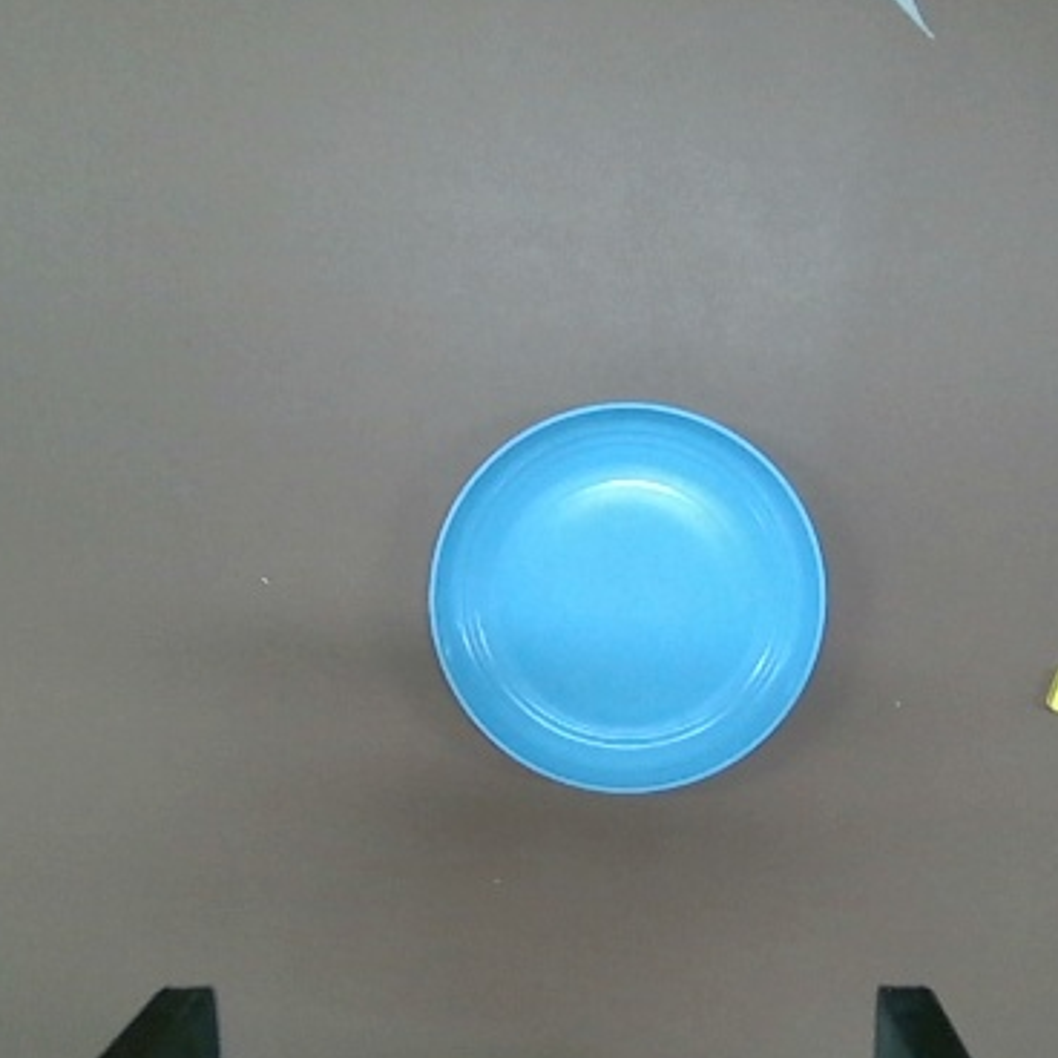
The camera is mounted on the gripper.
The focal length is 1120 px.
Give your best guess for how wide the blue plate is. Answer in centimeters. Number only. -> 19.7
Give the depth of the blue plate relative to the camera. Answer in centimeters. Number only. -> 57.1
